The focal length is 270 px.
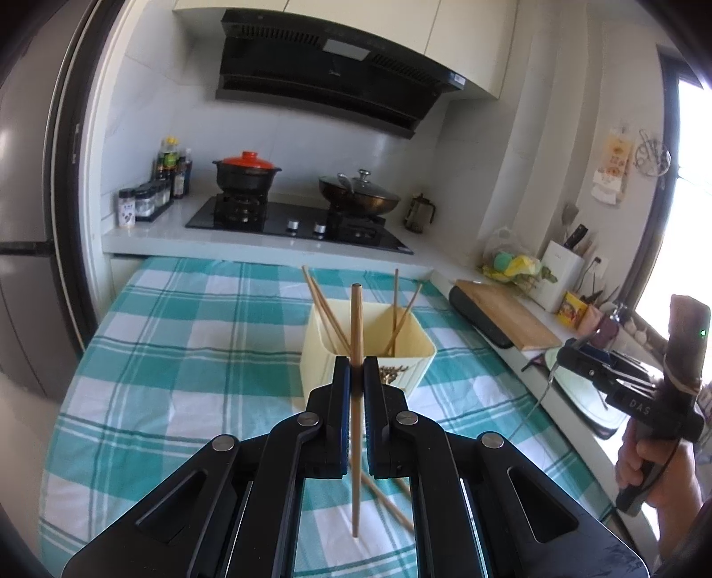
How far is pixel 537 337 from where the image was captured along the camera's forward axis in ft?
1.92

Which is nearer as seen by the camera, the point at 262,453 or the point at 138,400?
the point at 262,453

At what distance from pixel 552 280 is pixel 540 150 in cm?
54.4

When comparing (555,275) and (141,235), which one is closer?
(141,235)

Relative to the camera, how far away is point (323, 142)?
1083 mm

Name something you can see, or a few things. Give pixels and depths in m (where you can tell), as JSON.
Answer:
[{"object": "cream utensil holder", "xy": [414, 356]}, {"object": "single wooden chopstick", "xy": [356, 329], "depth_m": 0.132}, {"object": "checked teal tablecloth", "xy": [178, 356], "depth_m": 0.369}]

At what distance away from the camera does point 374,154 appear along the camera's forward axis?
3.849ft

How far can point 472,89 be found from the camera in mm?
814

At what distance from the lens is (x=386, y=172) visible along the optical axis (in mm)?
1236

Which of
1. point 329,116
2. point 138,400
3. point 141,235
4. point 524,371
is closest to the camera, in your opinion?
point 138,400

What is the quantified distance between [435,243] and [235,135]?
101.8cm

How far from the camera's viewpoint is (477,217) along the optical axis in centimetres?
97.5

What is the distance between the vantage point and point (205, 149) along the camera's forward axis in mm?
930

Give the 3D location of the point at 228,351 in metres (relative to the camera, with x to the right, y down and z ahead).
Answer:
(-0.208, 0.094, 0.416)

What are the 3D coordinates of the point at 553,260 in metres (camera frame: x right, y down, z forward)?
(0.748, -0.126, 0.829)

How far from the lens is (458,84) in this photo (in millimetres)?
747

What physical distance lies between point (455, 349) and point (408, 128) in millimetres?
993

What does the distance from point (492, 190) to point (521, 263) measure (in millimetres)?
300
